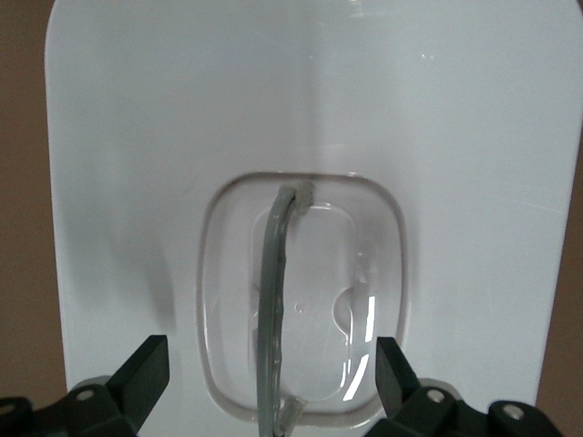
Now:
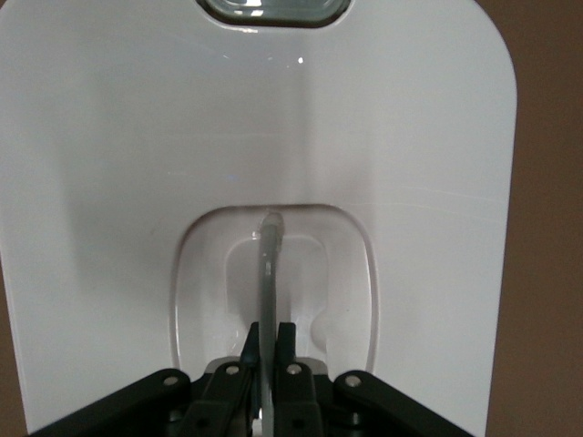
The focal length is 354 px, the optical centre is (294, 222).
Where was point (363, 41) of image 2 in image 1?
out of view
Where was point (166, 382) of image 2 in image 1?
on the gripper
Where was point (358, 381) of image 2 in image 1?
on the gripper
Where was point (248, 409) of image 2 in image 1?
on the gripper
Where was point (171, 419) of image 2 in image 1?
on the gripper
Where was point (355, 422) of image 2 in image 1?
on the gripper
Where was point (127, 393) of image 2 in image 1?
on the gripper
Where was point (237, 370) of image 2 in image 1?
on the gripper
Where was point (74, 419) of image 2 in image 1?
on the gripper
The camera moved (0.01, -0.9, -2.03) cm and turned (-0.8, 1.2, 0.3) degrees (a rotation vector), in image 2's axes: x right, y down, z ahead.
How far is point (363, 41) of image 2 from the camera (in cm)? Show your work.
Match in image 1: out of view, so can't triangulate
Estimated depth ~ 15.9 cm
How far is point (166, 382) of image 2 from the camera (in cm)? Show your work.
Match in image 1: it moves with the camera, so can't triangulate
Estimated depth ~ 10.9 cm
